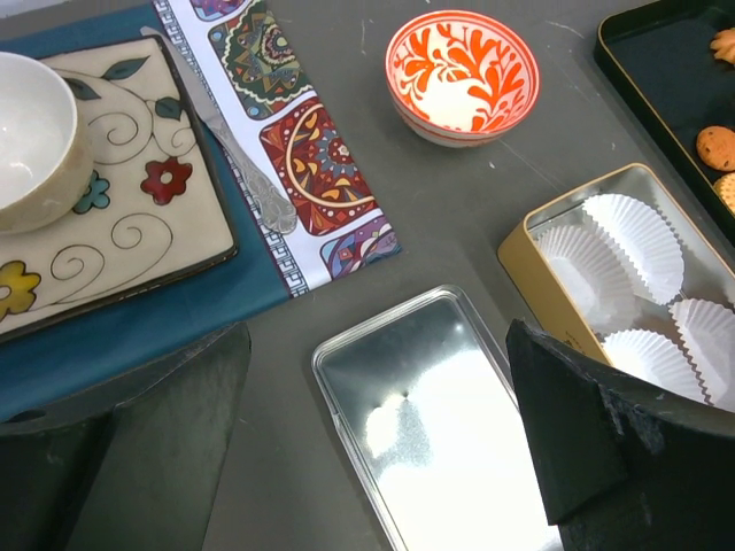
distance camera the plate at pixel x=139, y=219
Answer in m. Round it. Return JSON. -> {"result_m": 0.31}
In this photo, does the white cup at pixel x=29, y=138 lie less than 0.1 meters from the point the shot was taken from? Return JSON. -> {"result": false}
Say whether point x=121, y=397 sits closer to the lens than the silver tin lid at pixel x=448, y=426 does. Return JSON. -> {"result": true}
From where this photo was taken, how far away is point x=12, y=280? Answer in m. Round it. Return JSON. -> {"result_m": 0.29}
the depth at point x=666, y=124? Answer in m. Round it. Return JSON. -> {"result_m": 0.39}
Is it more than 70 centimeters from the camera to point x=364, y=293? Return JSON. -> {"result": false}
